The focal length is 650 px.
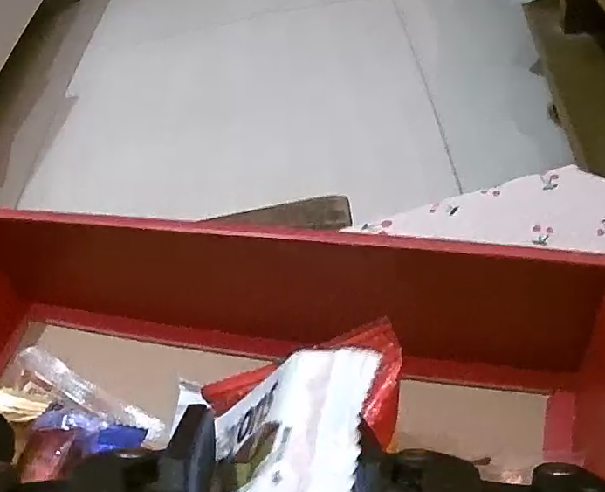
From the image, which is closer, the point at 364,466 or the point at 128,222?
the point at 364,466

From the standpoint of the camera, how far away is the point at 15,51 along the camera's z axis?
123.4 cm

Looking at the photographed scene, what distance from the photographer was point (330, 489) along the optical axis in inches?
3.99

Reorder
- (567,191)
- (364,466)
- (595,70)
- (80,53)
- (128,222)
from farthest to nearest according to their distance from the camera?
(80,53)
(595,70)
(567,191)
(128,222)
(364,466)

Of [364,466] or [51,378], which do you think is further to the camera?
[51,378]

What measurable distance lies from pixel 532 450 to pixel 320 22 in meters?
0.949

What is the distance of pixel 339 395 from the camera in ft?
0.380

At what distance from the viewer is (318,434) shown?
0.363ft

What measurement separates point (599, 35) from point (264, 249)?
59.2cm

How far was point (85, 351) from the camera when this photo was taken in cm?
28.3

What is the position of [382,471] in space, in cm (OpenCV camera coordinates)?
(1.2, 3.4, 9.4)

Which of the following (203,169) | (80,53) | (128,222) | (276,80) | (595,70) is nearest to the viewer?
(128,222)

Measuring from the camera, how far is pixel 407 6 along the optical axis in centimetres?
103.7

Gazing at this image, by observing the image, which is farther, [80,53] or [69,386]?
[80,53]

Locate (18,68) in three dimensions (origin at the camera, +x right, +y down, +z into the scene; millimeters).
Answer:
(-558, -357, 1173)

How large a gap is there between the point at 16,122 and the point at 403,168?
2.186ft

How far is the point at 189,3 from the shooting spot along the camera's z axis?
121.3cm

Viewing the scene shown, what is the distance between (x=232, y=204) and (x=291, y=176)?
78mm

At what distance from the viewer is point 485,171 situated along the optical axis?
727mm

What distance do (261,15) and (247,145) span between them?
1.247 ft

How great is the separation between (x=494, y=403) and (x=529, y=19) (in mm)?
619

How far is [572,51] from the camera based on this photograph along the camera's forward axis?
2.110ft

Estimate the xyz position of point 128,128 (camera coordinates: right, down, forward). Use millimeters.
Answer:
(-257, -175, 935)
